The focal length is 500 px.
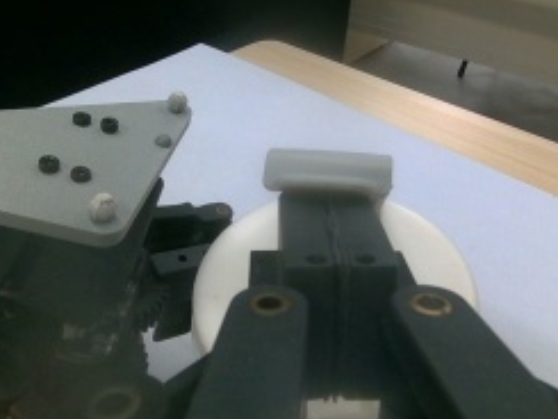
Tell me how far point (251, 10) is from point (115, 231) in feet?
3.376

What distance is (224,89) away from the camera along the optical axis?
1.533ft

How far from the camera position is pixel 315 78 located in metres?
0.519

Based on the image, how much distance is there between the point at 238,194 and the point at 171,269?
0.182m

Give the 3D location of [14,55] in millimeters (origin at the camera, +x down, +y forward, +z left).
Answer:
(-221, 697, 379)

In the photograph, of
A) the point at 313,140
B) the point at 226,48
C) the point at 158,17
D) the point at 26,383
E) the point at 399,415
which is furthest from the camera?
the point at 226,48

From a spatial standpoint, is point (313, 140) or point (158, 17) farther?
point (158, 17)

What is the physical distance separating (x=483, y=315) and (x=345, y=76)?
0.328m

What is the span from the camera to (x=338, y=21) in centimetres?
131.1

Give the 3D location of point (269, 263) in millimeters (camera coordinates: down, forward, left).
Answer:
(10, 94, 2)

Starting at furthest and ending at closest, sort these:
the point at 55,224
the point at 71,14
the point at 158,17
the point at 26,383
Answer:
the point at 158,17 → the point at 71,14 → the point at 26,383 → the point at 55,224

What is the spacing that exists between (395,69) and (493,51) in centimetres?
63.3

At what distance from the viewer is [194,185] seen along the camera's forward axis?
35.9 centimetres

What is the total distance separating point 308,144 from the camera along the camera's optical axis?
39.1 cm

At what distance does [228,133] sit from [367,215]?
1.061 feet

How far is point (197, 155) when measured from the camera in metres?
0.387

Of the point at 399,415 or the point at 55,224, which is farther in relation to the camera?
the point at 55,224

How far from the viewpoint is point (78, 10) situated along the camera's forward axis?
0.743m

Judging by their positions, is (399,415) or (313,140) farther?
(313,140)

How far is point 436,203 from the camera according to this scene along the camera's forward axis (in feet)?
1.094

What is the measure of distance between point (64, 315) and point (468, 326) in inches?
4.05

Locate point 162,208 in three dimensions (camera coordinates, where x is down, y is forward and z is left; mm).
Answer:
(-1, 186, 44)

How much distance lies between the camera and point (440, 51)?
145.3 centimetres
